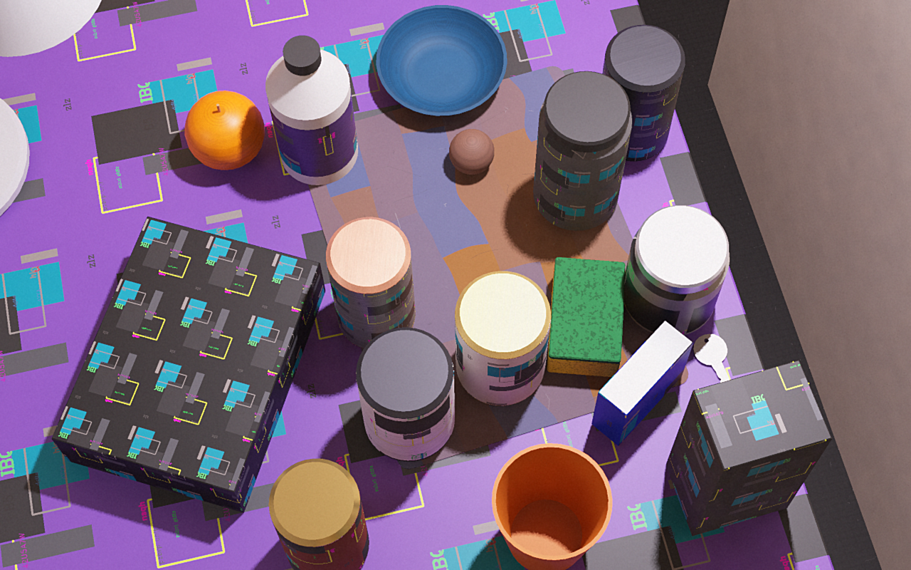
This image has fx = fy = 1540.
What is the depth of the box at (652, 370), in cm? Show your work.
Physical span: about 10.4 cm
Opposite edges: (599, 429), (684, 335)
Span in pixels = sqrt((684 - 599)^2 + (429 - 335)^2) = 127 px
Distance = focal length * physical span / span in pixels = 1540 * 10.4 / 127 = 126.1 cm
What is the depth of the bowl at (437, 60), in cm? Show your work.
Physical span: about 11.6 cm
Opposite edges: (376, 60), (506, 60)
Span in pixels = 506 - 376 = 130 px
Distance = focal length * physical span / span in pixels = 1540 * 11.6 / 130 = 137.4 cm
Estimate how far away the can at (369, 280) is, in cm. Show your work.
Physical span: about 6.4 cm
Opposite edges: (332, 288), (412, 273)
Span in pixels = sqrt((412 - 332)^2 + (288 - 273)^2) = 81 px
Distance = focal length * physical span / span in pixels = 1540 * 6.4 / 81 = 121.7 cm
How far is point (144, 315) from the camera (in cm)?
124.1
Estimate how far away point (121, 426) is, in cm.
120.1
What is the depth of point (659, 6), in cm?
239.8
